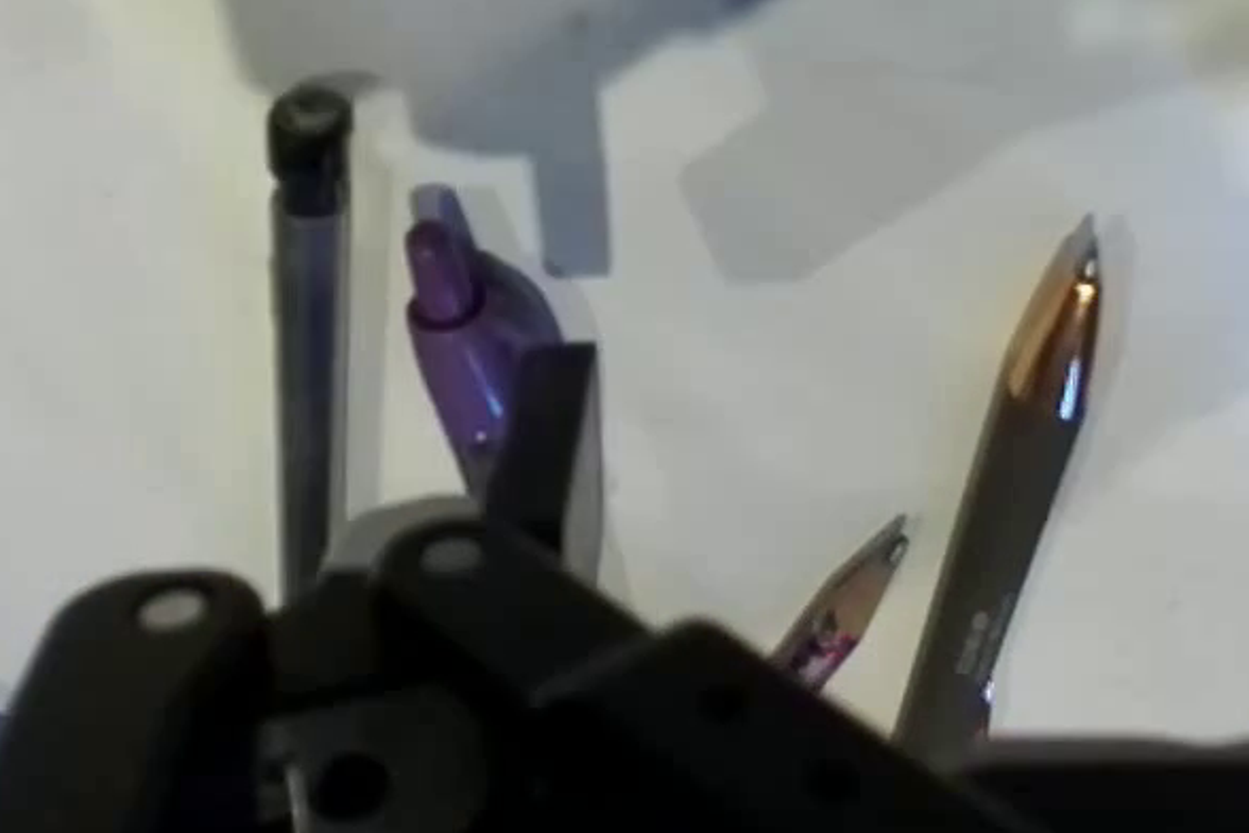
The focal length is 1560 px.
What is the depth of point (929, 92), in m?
0.16
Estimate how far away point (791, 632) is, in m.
0.22
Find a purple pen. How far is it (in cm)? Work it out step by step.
Position in the image: (474, 317)
Edges: (420, 369), (553, 316)
Size in pixels = sqrt((553 - 420)^2 + (369 - 316)^2) = 143 px
Physical size: about 1.6 cm
Depth = focal length * physical size / size in pixels = 1560 * 1.6 / 143 = 17.5 cm
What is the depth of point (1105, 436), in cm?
20.3
